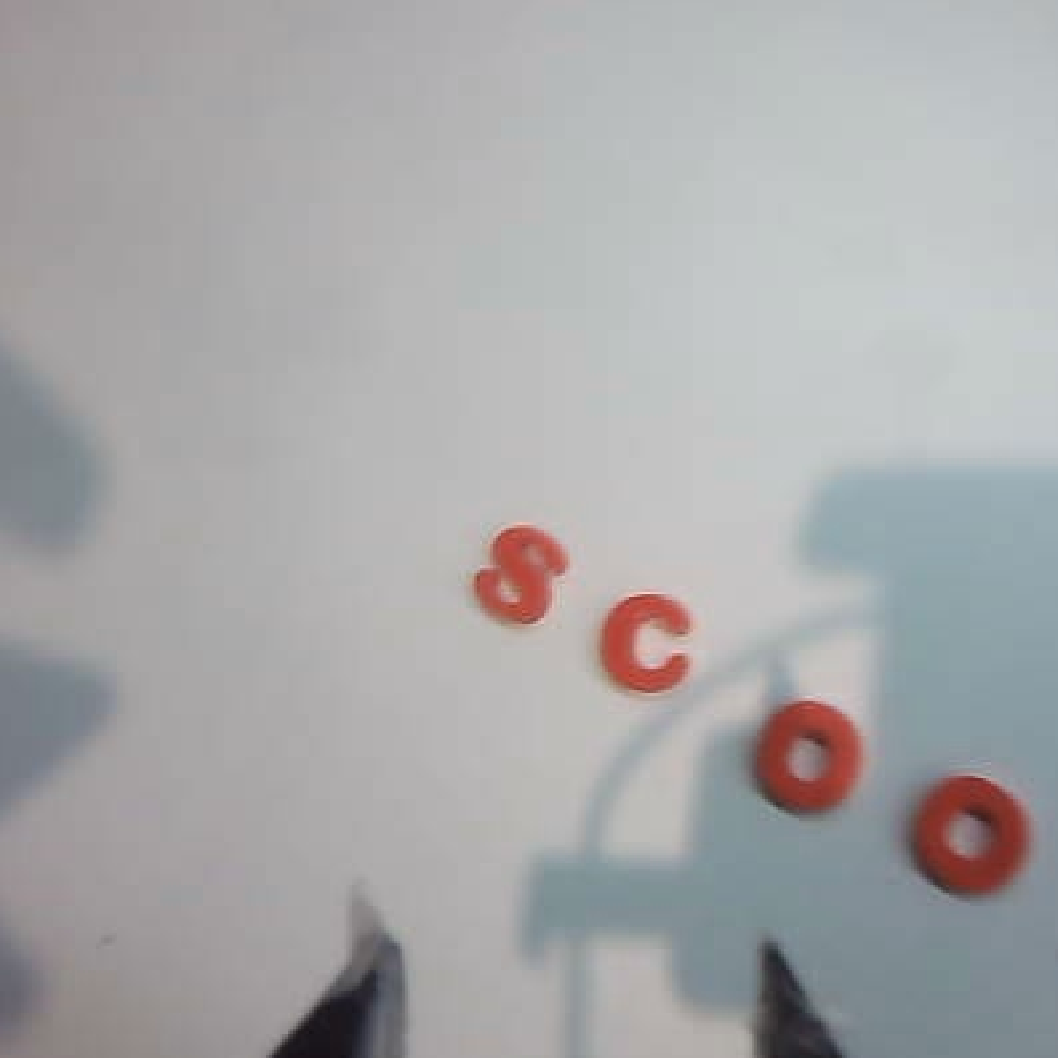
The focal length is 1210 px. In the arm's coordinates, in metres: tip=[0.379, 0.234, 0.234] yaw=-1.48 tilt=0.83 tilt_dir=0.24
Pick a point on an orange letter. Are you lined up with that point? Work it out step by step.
Orange letter: pixel (526, 555)
Spot straight below the gripper: (792, 881)
Gap right in the picture ≈ -0.069 m
Gap up in the picture ≈ 0.079 m
Picture right, in the arm's axes = (cos(yaw), sin(yaw)) = (cos(-1.48), sin(-1.48)) = (0.091, -0.996)
Picture up, in the arm's axes = (-sin(yaw), cos(yaw)) = (0.996, 0.091)
Move = gap right × picture right + gap up × picture up = -0.069 × (0.091, -0.996) + 0.079 × (0.996, 0.091) = (0.072, 0.076) m
New position = tip + move = (0.379, 0.234) + (0.072, 0.076) = (0.451, 0.310) m
Distance to move = √(0.072² + 0.076²) = 0.105 m
Lined up (within 0.02 m)? 0.105 ≥ 0.02, so no
